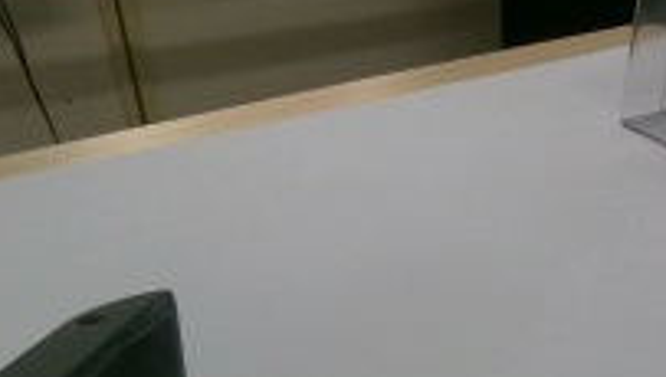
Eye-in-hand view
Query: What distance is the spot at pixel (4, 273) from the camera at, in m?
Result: 0.35
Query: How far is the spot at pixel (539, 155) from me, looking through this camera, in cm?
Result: 43
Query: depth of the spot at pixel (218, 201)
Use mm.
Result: 399
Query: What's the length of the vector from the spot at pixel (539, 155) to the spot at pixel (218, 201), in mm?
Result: 192
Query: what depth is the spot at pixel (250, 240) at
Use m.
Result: 0.36
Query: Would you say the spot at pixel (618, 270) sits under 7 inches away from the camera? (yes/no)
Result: No
